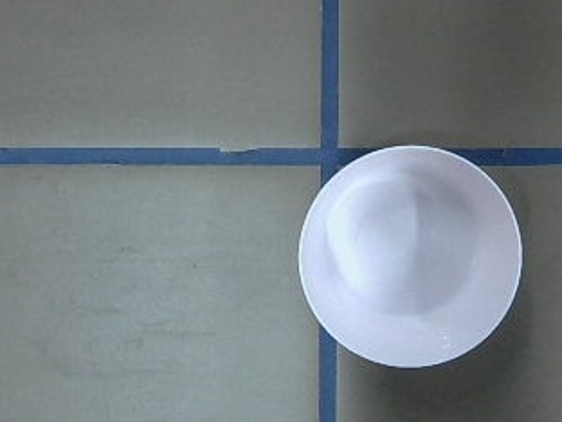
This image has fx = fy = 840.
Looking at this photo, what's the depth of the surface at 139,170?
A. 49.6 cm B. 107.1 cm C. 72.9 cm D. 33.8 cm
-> A.
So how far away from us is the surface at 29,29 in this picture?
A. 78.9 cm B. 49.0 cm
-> B.
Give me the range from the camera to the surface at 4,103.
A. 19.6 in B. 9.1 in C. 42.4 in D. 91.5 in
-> A.
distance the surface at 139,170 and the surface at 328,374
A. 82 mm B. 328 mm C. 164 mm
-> C.
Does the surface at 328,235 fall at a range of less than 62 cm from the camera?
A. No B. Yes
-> B.
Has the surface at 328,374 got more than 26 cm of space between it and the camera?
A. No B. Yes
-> B.
